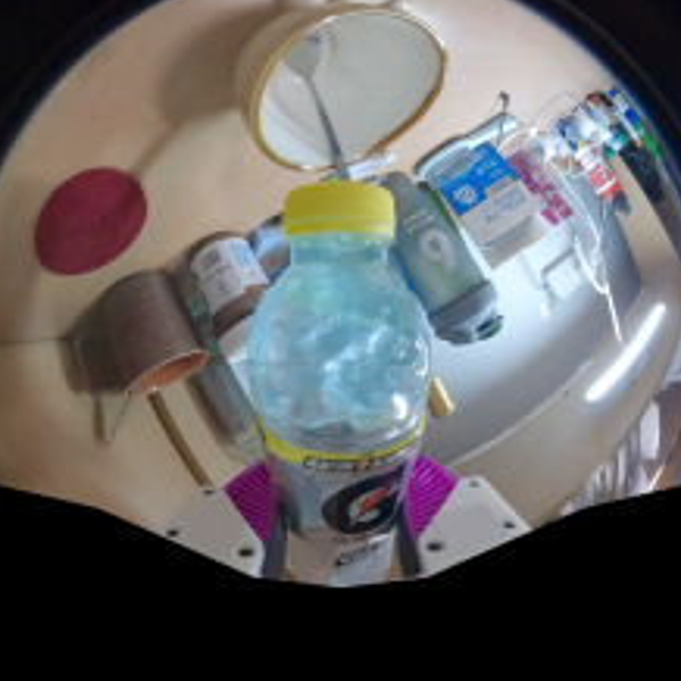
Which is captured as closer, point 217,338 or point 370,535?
point 370,535

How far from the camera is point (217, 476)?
26.8 cm

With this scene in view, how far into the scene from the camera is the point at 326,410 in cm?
6.9

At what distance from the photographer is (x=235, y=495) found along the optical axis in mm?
90

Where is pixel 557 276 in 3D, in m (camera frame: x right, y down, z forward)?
(0.546, -0.160, 0.506)

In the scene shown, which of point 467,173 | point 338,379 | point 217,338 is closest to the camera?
point 338,379

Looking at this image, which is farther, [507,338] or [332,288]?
[507,338]

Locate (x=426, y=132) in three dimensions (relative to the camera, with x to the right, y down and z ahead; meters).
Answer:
(0.096, -0.232, 0.226)

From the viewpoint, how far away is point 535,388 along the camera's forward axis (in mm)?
530

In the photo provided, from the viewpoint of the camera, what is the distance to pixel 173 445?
0.849 ft

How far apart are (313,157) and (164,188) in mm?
114

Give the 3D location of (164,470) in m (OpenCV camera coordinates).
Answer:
(-0.193, 0.142, 0.225)

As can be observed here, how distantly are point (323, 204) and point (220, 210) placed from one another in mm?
182

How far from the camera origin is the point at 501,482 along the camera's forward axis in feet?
1.087

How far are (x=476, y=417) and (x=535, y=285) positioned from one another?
1.145 ft

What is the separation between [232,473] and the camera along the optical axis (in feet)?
0.965

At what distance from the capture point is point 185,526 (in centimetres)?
6.4

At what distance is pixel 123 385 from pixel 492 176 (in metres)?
0.512

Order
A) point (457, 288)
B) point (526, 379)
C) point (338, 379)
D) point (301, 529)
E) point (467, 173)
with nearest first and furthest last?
point (338, 379) → point (301, 529) → point (457, 288) → point (467, 173) → point (526, 379)

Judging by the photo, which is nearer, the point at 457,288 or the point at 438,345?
the point at 457,288

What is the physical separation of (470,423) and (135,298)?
657 millimetres

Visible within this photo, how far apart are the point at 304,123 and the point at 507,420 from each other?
26.84 inches

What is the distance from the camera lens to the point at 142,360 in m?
0.169
